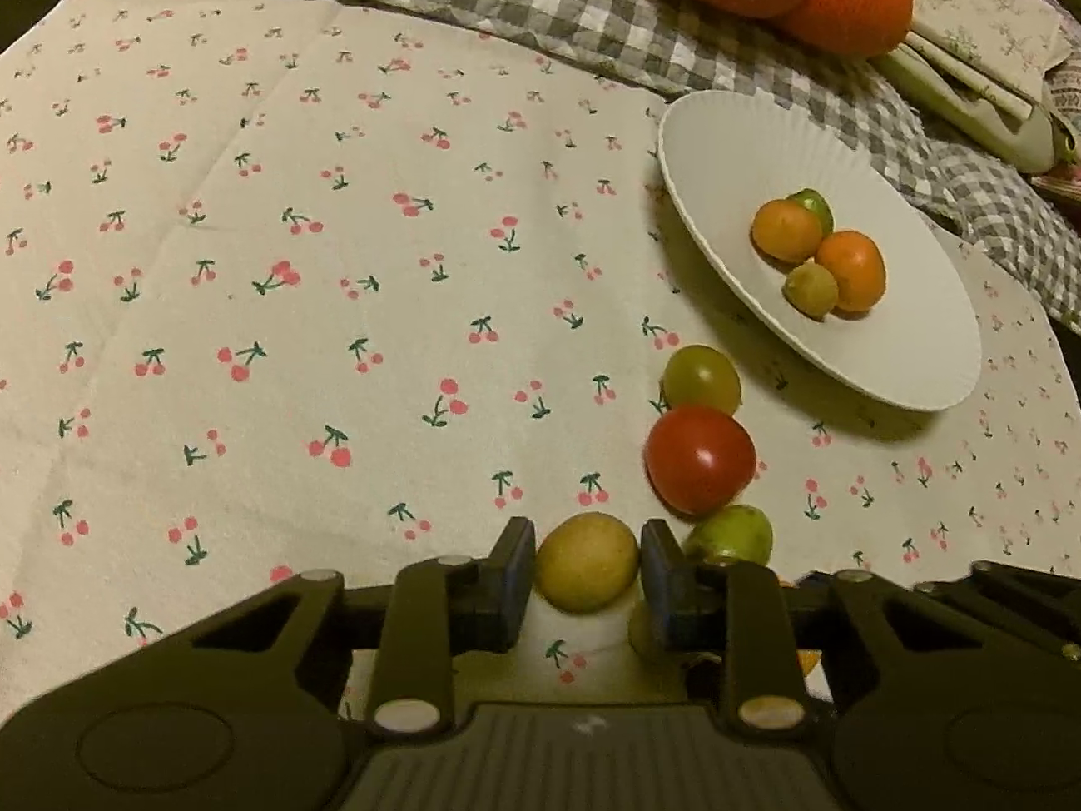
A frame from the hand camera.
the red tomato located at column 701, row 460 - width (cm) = 3.7
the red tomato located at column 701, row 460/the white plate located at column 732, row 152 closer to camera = red tomato
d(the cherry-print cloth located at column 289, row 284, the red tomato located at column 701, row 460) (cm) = 15.4
